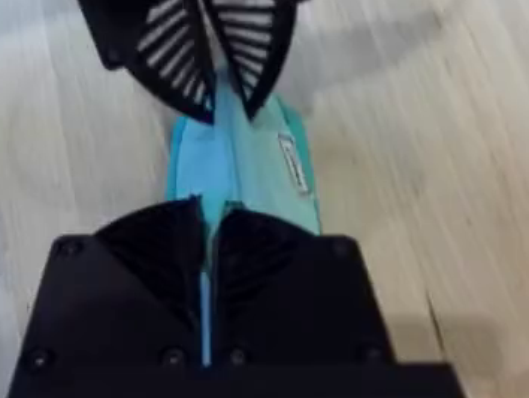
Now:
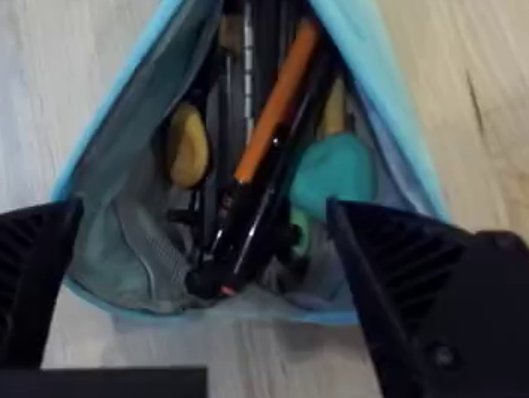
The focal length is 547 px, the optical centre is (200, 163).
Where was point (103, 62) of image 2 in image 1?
hidden
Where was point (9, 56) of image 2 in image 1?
out of view
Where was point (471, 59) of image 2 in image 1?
[428, 280]
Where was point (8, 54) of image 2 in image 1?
out of view
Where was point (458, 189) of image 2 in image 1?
hidden
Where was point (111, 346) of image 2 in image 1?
out of view
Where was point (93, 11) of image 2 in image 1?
[81, 215]
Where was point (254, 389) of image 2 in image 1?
out of view
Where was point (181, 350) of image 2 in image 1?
out of view
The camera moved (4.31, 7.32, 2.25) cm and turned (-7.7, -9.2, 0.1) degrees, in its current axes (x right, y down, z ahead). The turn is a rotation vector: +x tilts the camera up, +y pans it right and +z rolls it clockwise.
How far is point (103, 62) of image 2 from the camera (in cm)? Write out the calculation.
Match in image 1: hidden, so can't triangulate
Depth by eye ~ 30.5 cm
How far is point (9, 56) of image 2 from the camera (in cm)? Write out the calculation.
Match in image 1: out of view, so can't triangulate
Depth by eye ~ 32.1 cm
